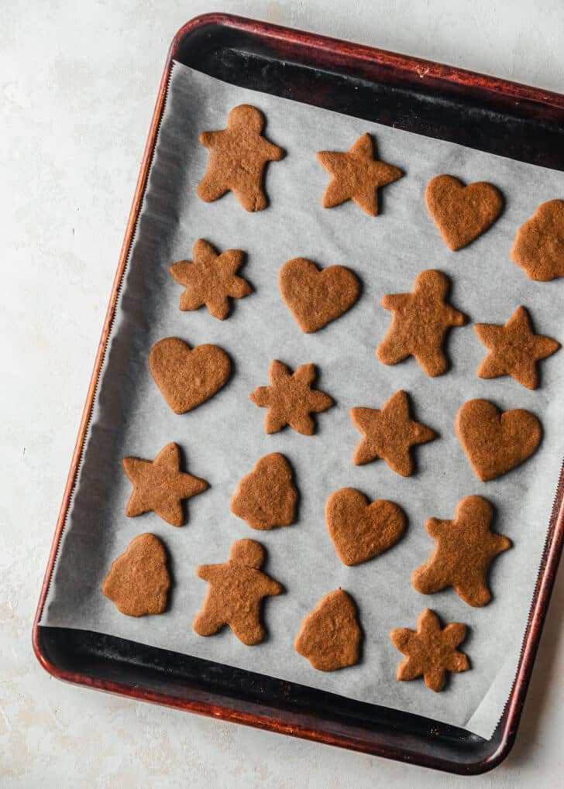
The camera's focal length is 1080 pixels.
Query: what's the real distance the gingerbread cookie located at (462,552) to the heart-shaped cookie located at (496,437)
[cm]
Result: 7.7
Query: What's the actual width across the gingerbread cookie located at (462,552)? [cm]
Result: 4.7
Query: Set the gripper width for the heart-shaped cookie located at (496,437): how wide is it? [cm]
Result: 5.4
